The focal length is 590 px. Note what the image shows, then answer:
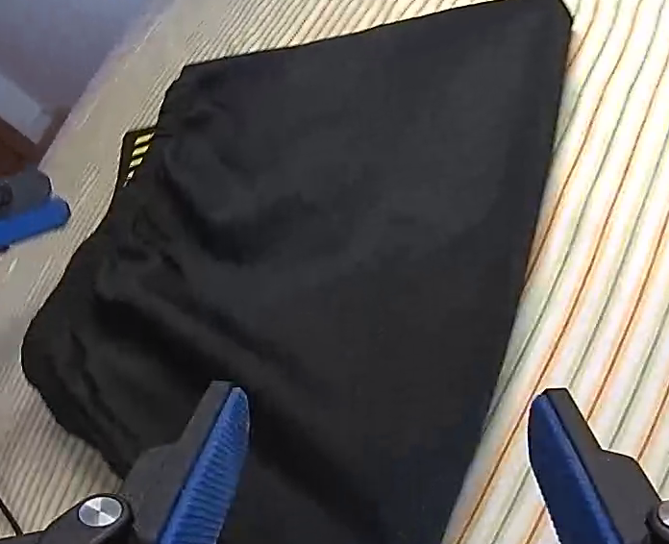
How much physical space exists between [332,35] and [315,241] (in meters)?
0.13

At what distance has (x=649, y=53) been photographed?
18.2 centimetres

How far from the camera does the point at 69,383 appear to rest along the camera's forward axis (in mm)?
282

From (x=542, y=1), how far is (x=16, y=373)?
0.36m

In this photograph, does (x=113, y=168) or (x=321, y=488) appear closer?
(x=321, y=488)

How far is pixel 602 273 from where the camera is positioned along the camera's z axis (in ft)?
0.54

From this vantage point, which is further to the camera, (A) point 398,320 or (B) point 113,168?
(B) point 113,168

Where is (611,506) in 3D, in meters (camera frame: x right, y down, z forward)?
(0.041, 0.036, 0.077)

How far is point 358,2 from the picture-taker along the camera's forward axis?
0.956 feet

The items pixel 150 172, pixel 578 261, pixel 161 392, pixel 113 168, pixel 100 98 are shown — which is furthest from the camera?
pixel 100 98

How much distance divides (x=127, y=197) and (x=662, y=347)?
0.29m

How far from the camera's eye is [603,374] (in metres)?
0.15

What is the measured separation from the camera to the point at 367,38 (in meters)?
0.26

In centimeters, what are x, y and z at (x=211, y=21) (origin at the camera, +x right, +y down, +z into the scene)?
(-8.9, -17.5, 38.7)

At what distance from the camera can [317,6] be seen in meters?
0.31

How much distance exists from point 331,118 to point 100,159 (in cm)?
21.7

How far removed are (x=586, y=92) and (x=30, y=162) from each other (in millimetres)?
1695

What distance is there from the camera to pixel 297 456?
0.19m

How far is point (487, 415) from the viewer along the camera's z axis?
0.17 m

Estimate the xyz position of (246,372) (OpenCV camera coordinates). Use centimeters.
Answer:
(-3.3, 3.7, 21.7)

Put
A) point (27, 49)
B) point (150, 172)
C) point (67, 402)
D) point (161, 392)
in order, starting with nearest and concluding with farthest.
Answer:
point (161, 392), point (67, 402), point (150, 172), point (27, 49)

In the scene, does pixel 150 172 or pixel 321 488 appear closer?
pixel 321 488

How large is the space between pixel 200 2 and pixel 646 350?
1.331ft
